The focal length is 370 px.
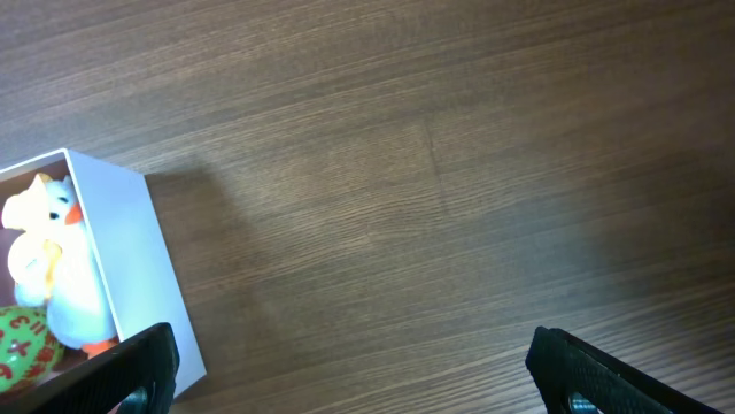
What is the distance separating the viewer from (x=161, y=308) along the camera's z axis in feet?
0.956

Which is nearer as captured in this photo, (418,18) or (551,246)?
(551,246)

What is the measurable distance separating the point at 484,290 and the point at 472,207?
0.243 feet

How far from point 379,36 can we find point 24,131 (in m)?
0.352

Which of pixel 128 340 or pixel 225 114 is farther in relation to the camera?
pixel 225 114

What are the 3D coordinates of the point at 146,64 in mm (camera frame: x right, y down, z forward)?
(-212, -137, 360)

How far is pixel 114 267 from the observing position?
0.255 m

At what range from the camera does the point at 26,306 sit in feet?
0.969

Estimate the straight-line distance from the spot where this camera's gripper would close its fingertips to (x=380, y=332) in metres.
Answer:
0.242

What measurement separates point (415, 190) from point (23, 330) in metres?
0.330

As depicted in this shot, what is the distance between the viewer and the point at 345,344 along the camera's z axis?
324 mm

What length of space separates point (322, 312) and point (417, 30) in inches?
11.03

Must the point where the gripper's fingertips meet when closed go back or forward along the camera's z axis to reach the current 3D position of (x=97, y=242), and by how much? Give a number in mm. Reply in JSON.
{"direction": "forward", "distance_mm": 151}

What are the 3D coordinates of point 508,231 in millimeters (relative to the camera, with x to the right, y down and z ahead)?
(130, 23, 334)

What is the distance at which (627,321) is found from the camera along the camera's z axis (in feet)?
1.060

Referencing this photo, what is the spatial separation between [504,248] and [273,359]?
0.739 feet

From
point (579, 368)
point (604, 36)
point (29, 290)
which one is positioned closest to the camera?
point (579, 368)

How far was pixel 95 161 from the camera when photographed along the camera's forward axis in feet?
0.913

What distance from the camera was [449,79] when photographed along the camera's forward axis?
0.354m

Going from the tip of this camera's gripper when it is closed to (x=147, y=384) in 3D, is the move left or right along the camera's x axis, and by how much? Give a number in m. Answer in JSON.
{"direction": "left", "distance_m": 0.047}

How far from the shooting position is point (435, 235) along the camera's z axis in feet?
1.099

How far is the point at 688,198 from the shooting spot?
33.6 cm

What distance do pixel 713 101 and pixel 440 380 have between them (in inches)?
14.28

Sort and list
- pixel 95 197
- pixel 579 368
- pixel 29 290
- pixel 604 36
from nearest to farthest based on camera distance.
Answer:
pixel 579 368 < pixel 95 197 < pixel 29 290 < pixel 604 36

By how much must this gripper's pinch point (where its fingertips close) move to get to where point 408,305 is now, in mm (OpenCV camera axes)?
(39, 52, 233)

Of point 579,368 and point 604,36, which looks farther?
point 604,36

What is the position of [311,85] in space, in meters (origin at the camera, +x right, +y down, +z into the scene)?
(-0.050, -0.114, 0.355)
